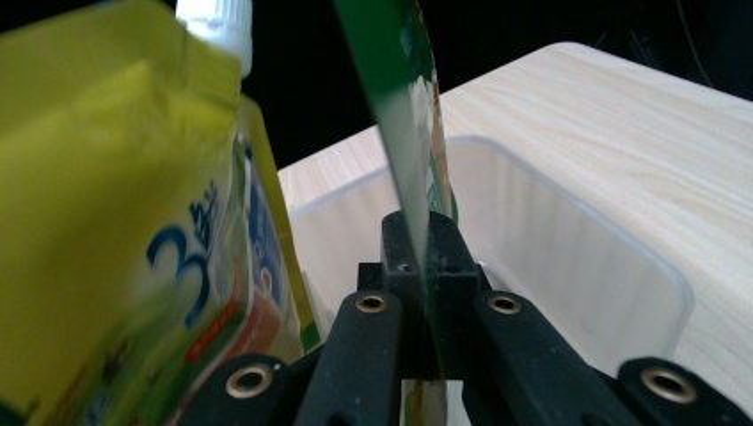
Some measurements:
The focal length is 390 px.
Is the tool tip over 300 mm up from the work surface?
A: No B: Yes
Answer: A
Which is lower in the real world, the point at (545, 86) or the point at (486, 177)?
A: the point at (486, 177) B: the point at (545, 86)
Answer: B
